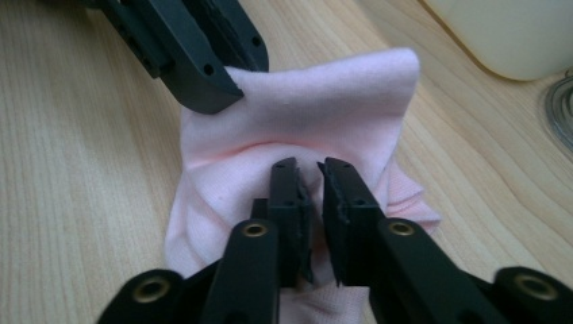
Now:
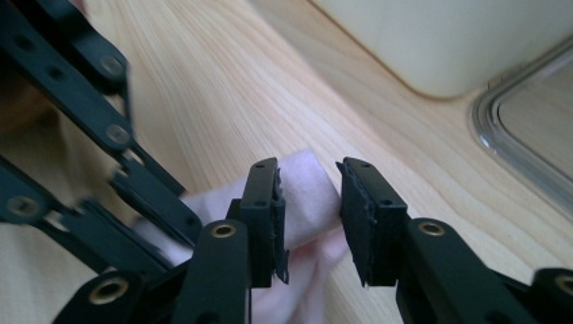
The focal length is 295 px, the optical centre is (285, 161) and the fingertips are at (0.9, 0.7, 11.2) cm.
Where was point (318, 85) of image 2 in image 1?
[380, 45]
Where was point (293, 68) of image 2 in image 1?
[356, 24]
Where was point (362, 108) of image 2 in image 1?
[427, 78]
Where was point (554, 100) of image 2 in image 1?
out of view
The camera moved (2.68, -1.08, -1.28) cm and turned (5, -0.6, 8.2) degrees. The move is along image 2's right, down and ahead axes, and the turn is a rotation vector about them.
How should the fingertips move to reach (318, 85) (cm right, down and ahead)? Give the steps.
In image 1: (380, 45)
Lens distortion: small
Without the rotation = (380, 45) rotated by (-5, 0.6, -8.2) degrees = (365, 61)
Shift in x = 365 - 318 = 47 px
Pixels from centre = 365 - 285 = 80 px
Depth = (focal length · move right - pixels from centre · move ahead) / shift = (295 · 2.68 - 80 · (-1.28)) / 47 = (790.6 - (-102.4)) / 47 = 893 / 47 = 19.0 cm
Right of the camera = (x - centre x) · depth / focal length = (318 - 285) · 19.0 / 295 = 2.1 cm
Down from the camera = (y - centre y) · depth / focal length = (85 - 161) · 19.0 / 295 = -4.9 cm
Offset = (right, down, depth) - fingertips = (2.1, -4.9, 19.0) - (0.9, 0.7, 11.2) = (1.2, -5.6, 7.8) cm
Is that point where the fingertips would close? no
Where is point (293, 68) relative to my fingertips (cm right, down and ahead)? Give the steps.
In image 1: (356, 24)
Lens distortion: small
Without the rotation = (356, 24) rotated by (-5, 0.6, -8.2) degrees = (339, 45)
Shift in x = 339 - 293 = 46 px
Pixels from centre = 339 - 285 = 54 px
Depth = (focal length · move right - pixels from centre · move ahead) / shift = (295 · 2.68 - 54 · (-1.28)) / 46 = (790.6 - (-69.12)) / 46 = 859.72 / 46 = 18.7 cm
Right of the camera = (x - centre x) · depth / focal length = (293 - 285) · 18.7 / 295 = 0.5 cm
Down from the camera = (y - centre y) · depth / focal length = (68 - 161) · 18.7 / 295 = -5.9 cm
Offset = (right, down, depth) - fingertips = (0.5, -5.9, 18.7) - (0.9, 0.7, 11.2) = (-0.4, -6.6, 7.5) cm
Is that point where the fingertips would close? no
